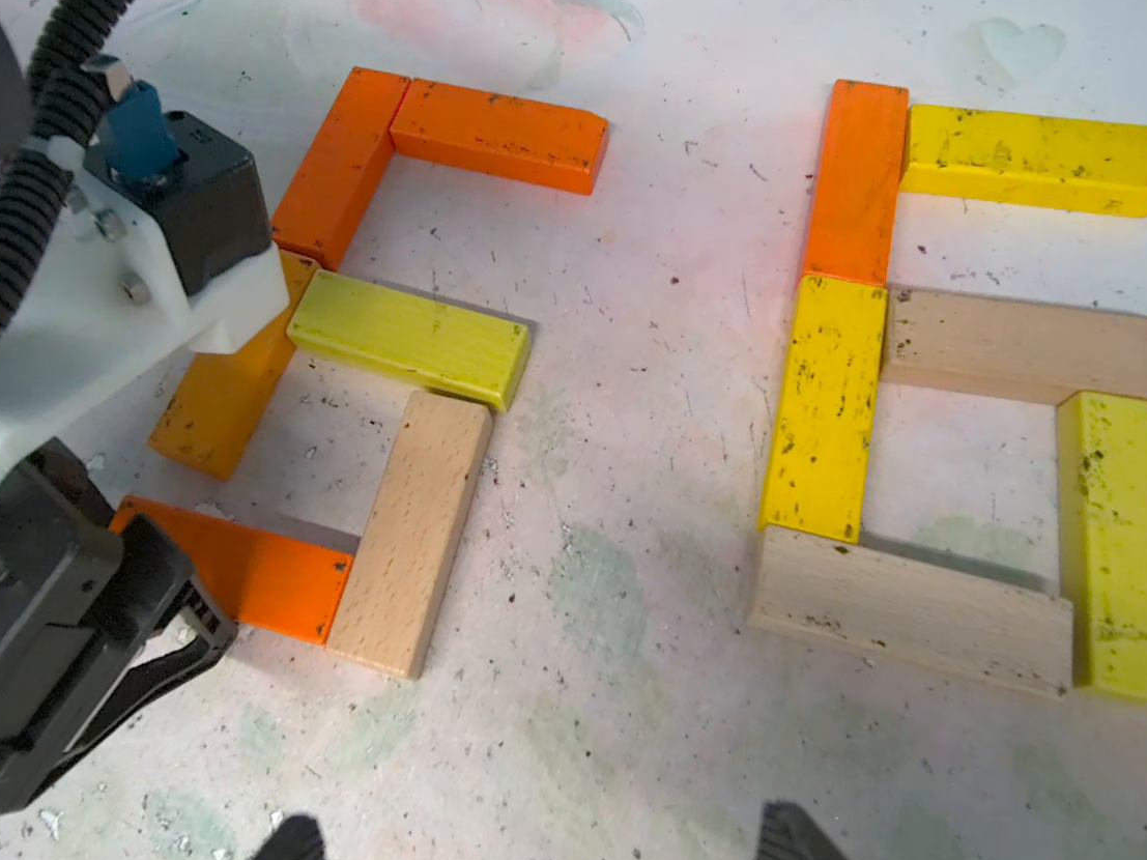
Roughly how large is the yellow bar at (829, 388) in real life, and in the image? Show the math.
True span ≈ 8.9 cm
Opposite edges: (808, 533), (846, 280)
Span in the image = sqrt((846 - 808)^2 + (533 - 280)^2) = 256 px
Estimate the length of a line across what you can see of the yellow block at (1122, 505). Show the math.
True span ≈ 8.9 cm
Opposite edges: (1113, 395), (1139, 700)
Span in the image = sqrt((1139 - 1113)^2 + (700 - 395)^2) = 306 px
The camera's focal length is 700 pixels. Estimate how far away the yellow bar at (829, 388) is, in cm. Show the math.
Distance = focal length * true span / span in the image = 700 * 8.9 / 256 = 24.3 cm
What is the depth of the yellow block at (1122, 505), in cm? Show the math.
Distance = focal length * true span / span in the image = 700 * 8.9 / 306 = 20.4 cm
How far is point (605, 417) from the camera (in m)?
0.260
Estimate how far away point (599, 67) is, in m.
0.320
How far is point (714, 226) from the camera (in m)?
0.284
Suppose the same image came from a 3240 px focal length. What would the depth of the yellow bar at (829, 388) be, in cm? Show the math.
Distance = focal length * true span / span in the image = 3240 * 8.9 / 256 = 112.6 cm
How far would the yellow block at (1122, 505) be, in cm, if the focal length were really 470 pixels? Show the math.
Distance = focal length * true span / span in the image = 470 * 8.9 / 306 = 13.7 cm
